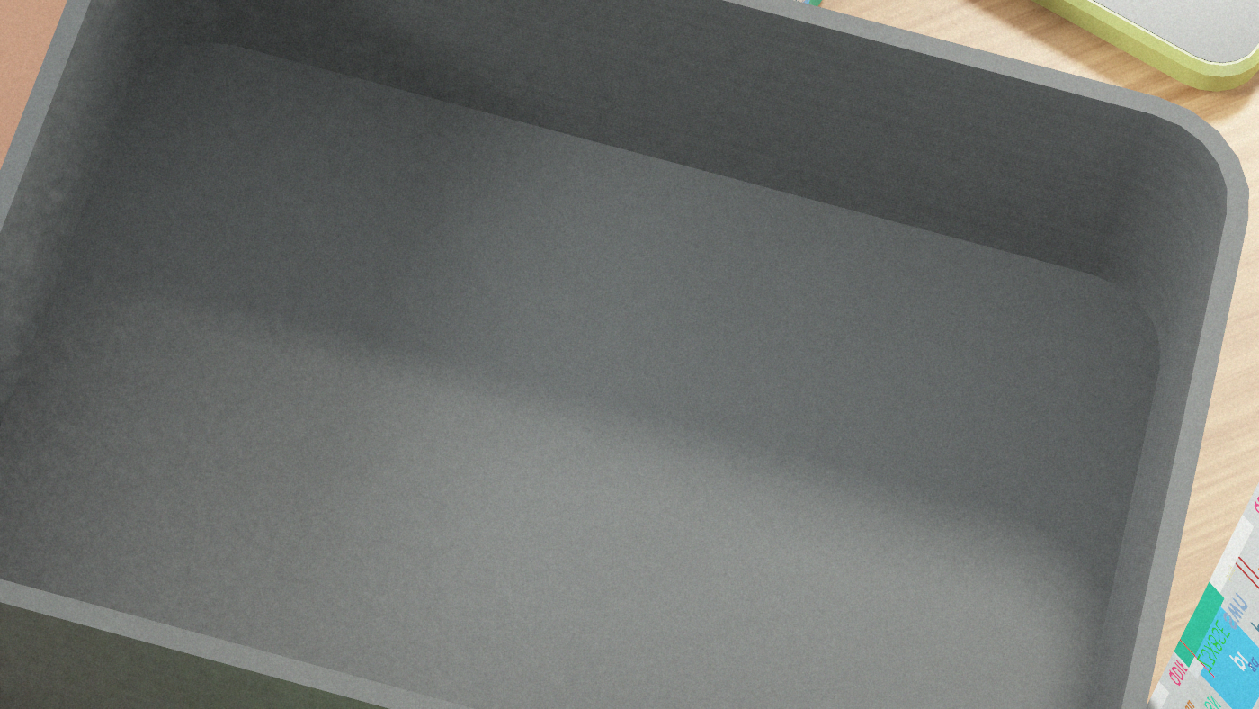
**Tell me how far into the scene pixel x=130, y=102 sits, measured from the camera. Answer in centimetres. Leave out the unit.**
72.5

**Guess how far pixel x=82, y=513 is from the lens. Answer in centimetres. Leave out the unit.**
68.5

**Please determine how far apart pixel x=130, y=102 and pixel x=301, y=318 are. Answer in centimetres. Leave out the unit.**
5.3

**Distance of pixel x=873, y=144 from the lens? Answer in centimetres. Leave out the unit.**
70.8

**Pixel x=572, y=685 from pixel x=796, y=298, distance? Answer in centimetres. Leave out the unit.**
8.6

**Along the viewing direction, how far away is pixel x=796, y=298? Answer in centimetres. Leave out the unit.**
71.8

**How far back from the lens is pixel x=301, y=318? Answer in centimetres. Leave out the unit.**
70.7

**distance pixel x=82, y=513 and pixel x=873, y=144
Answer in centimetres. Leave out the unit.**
15.0

